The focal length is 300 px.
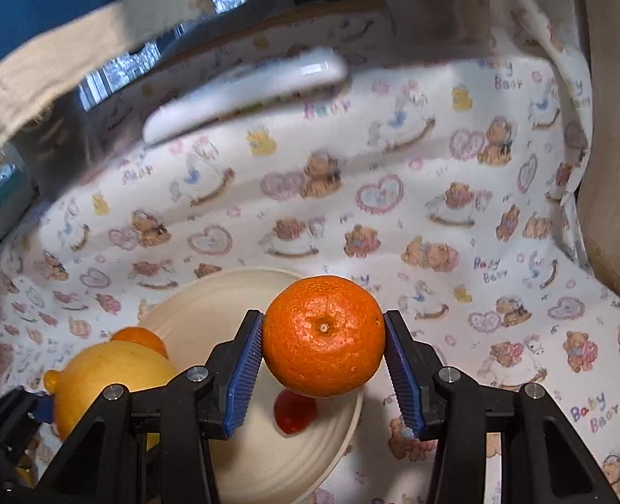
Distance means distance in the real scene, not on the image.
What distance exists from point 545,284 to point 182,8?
37.2 centimetres

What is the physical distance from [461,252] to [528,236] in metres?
0.081

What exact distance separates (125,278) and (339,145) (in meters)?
0.217

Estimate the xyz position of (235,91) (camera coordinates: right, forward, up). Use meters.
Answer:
(-0.043, 0.147, 0.090)

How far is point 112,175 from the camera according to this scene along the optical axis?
0.177 m

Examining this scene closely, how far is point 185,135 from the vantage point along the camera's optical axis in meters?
0.166

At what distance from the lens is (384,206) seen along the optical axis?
0.215 meters

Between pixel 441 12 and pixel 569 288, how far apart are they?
0.238 metres

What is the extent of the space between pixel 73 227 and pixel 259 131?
0.175 metres

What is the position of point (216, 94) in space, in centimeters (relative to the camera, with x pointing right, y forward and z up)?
(-5.6, 15.1, 9.2)

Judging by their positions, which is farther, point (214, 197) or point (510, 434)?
point (214, 197)

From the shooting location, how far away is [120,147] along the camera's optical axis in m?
0.240

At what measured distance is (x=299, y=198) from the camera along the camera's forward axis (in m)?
0.201

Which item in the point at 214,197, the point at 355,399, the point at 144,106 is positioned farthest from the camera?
the point at 144,106

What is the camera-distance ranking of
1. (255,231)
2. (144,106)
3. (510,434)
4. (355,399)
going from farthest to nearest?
(144,106)
(255,231)
(355,399)
(510,434)

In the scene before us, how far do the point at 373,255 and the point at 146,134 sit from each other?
19.7cm

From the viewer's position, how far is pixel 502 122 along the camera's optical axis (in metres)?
0.162

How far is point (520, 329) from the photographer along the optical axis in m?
0.171

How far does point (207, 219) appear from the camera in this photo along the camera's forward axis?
0.202 metres

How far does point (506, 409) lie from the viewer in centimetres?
6.2

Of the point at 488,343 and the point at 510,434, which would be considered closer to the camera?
the point at 510,434

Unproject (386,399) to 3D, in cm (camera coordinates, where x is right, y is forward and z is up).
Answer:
(4.3, 15.2, -8.5)

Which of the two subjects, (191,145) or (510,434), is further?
(191,145)
